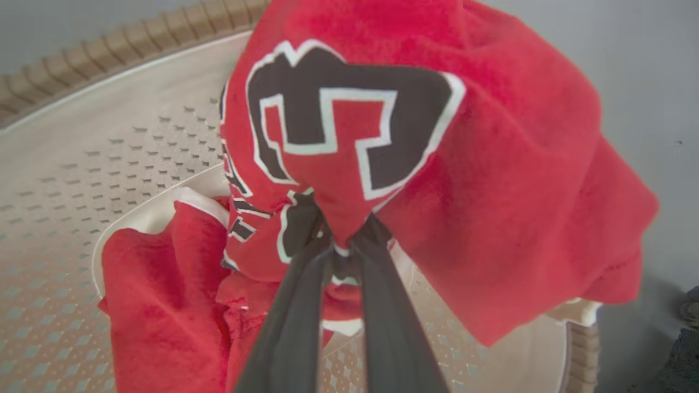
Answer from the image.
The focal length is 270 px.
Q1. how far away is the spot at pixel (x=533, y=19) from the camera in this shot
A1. As far as I can tell, the spot at pixel (x=533, y=19) is 29.0 centimetres from the camera.

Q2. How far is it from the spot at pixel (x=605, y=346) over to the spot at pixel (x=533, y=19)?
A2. The real-world distance between the spot at pixel (x=605, y=346) and the spot at pixel (x=533, y=19) is approximately 38.5 centimetres.

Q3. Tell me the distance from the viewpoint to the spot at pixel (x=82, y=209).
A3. The spot at pixel (x=82, y=209) is at a depth of 16.7 centimetres.

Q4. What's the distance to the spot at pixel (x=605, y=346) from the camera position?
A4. The depth at the spot at pixel (x=605, y=346) is 29.6 centimetres.

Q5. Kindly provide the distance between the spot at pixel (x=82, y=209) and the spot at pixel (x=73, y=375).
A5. As the crow flies, the spot at pixel (x=82, y=209) to the spot at pixel (x=73, y=375) is 11.1 centimetres.

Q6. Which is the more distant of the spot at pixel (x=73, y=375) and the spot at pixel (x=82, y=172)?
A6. Of the spot at pixel (x=73, y=375) and the spot at pixel (x=82, y=172), the one farther from the camera is the spot at pixel (x=73, y=375).

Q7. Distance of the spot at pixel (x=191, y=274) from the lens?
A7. The z-distance from the camera to the spot at pixel (x=191, y=274) is 16.9 centimetres.

